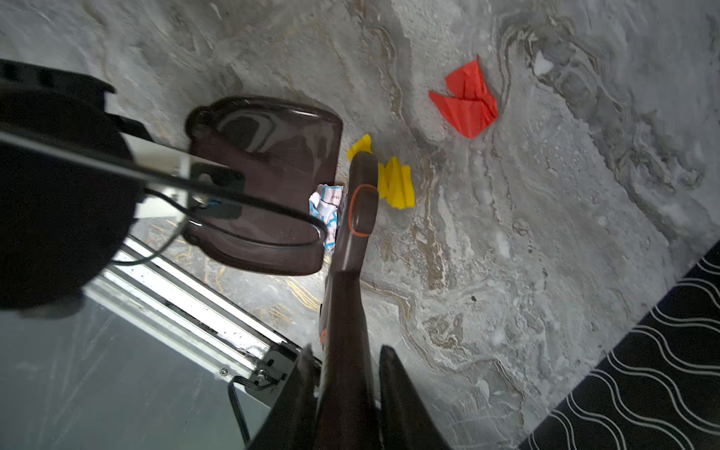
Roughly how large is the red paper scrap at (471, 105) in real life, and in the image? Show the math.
Actual size ≈ 6.2 cm
Endpoints: (449, 74), (487, 126)
Size in pixels = √((487 − 449)² + (126 − 74)²) = 64 px
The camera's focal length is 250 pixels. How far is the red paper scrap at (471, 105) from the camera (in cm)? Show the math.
Distance from the camera = focal length × actual size / size in pixels = 250 × 6.2 / 64 = 24.2 cm
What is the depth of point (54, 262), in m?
0.077
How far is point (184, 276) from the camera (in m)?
0.298
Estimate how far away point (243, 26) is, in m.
0.249
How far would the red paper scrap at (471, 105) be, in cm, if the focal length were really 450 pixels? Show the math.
Distance from the camera = focal length × actual size / size in pixels = 450 × 6.2 / 64 = 43.6 cm
